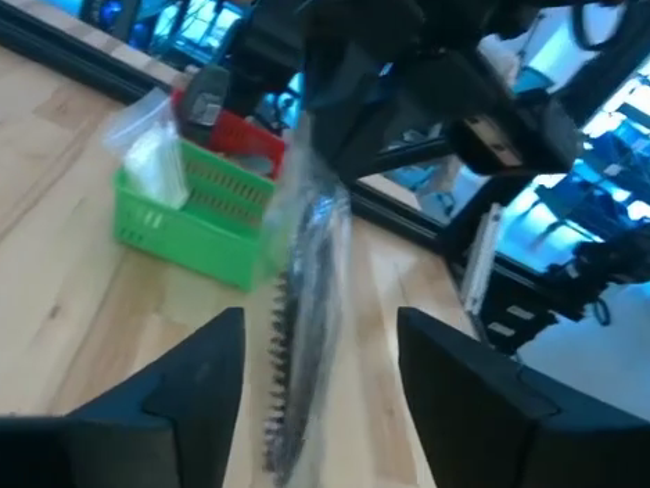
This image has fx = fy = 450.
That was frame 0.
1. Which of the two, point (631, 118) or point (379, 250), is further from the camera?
point (631, 118)
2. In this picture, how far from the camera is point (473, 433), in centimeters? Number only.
7.4
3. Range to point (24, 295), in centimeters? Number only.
27.0
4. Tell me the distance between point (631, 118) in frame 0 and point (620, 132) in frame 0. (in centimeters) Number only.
14.6
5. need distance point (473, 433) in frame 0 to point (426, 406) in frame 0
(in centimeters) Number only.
1.7
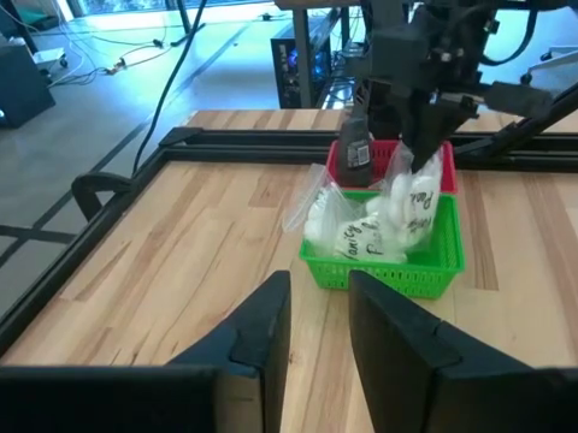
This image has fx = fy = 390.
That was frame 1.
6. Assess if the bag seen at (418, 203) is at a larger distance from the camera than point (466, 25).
yes
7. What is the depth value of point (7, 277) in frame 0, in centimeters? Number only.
27.3
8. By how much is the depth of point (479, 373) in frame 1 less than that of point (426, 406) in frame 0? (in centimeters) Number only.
3.5
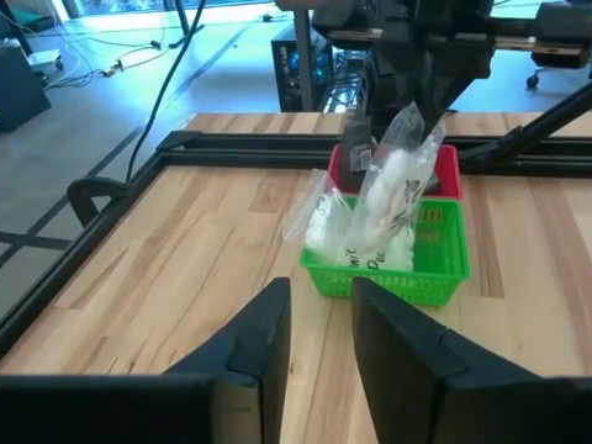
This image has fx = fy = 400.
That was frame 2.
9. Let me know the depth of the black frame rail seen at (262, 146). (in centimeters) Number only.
65.8
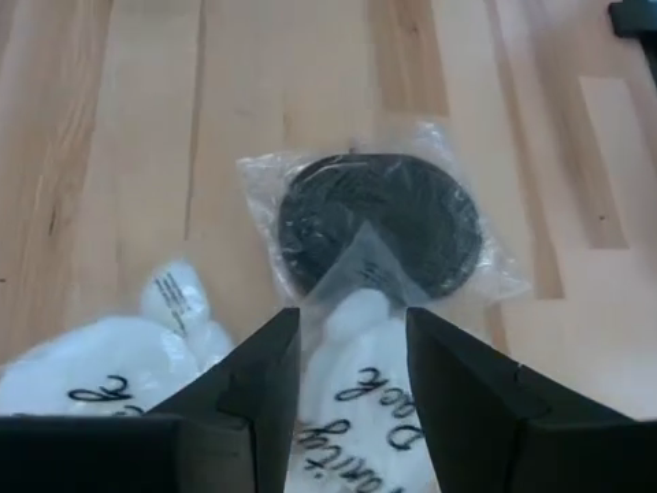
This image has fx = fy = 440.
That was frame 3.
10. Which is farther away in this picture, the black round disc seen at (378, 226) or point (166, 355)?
black round disc seen at (378, 226)
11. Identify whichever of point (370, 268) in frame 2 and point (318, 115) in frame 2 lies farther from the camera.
point (318, 115) in frame 2
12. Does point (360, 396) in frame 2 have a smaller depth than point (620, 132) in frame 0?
yes
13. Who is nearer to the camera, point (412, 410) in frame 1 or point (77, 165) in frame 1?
point (412, 410) in frame 1
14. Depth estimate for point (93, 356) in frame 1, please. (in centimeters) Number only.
38.9
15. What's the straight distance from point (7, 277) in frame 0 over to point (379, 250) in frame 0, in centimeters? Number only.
41.5
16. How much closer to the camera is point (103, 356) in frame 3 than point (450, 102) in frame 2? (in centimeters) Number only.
14.3
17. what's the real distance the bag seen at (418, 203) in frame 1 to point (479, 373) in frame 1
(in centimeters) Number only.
33.8
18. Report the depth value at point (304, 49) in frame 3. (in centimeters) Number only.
23.8
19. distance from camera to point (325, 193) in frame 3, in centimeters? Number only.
19.8
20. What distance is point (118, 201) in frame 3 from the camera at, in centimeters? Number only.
18.9
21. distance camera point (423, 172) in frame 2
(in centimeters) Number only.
29.0
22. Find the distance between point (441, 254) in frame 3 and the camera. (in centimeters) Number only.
19.9
